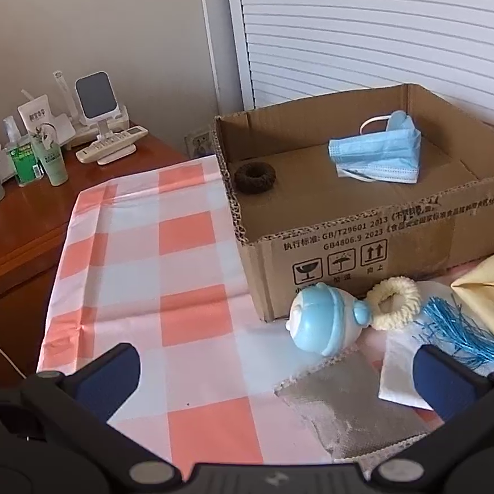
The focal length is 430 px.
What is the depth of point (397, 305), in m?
0.283
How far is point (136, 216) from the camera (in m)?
0.434
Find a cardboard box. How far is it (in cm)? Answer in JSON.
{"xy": [395, 235], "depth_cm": 27.9}
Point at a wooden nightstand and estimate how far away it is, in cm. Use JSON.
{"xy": [14, 235], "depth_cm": 54.2}
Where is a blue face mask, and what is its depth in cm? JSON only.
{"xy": [378, 156], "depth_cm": 37.8}
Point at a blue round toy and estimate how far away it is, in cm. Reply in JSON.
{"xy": [321, 326], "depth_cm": 25.3}
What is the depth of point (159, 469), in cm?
5.7
